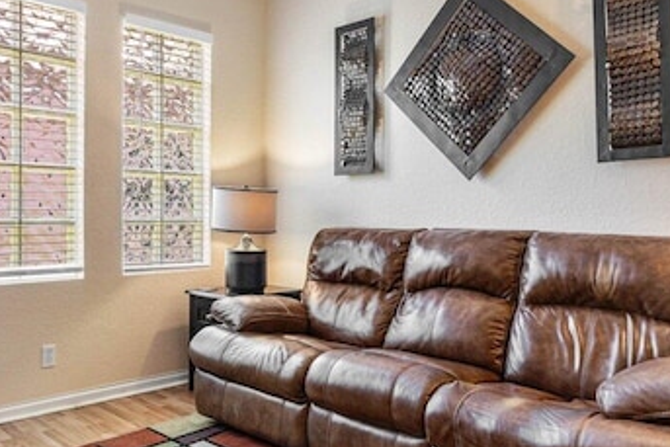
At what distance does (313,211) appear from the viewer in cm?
435

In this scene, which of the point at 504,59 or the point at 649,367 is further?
the point at 504,59

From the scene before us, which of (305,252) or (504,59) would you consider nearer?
(504,59)

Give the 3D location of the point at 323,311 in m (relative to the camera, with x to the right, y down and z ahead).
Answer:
(-0.07, 0.49, 3.57)

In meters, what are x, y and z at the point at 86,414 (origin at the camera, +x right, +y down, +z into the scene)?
(-1.39, 1.07, 3.46)

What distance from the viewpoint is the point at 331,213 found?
13.9ft

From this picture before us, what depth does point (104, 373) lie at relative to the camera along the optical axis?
3.74m

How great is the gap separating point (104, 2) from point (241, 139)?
51.6 inches

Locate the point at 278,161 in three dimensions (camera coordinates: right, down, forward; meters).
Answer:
(-0.42, -0.46, 4.58)

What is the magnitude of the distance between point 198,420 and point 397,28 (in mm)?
2560

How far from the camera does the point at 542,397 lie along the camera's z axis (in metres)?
2.52

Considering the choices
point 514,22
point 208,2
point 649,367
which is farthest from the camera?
point 208,2

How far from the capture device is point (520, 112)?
10.9 ft

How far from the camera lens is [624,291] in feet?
8.77

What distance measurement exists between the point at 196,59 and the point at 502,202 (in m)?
2.25

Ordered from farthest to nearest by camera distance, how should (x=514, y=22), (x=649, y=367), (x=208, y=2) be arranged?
1. (x=208, y=2)
2. (x=514, y=22)
3. (x=649, y=367)

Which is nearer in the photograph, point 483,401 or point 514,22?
point 483,401

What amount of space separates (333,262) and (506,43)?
1515mm

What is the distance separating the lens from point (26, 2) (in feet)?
11.0

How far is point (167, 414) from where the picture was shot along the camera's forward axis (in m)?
3.50

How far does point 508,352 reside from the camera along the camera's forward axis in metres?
2.90

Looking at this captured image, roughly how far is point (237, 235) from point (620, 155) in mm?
2575

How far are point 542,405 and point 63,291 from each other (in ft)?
8.57
